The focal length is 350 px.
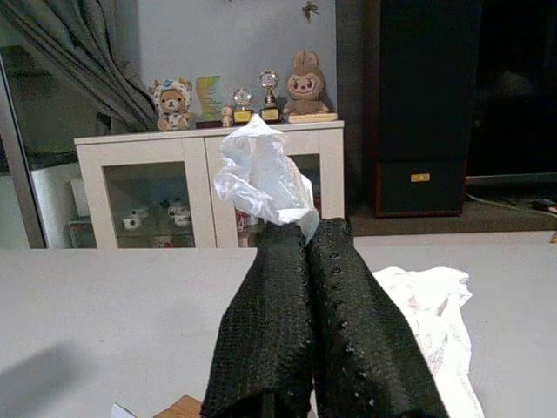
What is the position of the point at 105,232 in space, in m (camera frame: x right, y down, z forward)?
(-0.496, 0.082, 1.017)

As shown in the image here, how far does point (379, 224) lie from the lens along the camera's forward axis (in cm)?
94.8

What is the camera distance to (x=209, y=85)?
1139 mm

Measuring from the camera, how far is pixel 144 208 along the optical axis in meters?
1.043

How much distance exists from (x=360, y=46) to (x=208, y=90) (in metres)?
0.498

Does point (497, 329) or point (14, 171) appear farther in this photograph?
point (14, 171)

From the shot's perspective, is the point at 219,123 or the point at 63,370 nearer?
the point at 63,370

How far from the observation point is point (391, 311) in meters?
0.064

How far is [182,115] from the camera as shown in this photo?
115.0 cm

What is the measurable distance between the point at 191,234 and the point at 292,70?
1.977 ft

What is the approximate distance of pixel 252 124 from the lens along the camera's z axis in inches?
4.36

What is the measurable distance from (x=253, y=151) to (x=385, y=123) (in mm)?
865

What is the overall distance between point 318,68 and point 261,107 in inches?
8.47

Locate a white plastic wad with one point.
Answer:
(431,305)

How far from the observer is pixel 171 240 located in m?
1.042

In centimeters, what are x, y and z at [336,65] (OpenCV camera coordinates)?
(19.1, -45.1, 114.6)

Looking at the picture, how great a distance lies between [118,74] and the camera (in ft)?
3.844

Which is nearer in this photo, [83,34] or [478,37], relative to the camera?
[478,37]
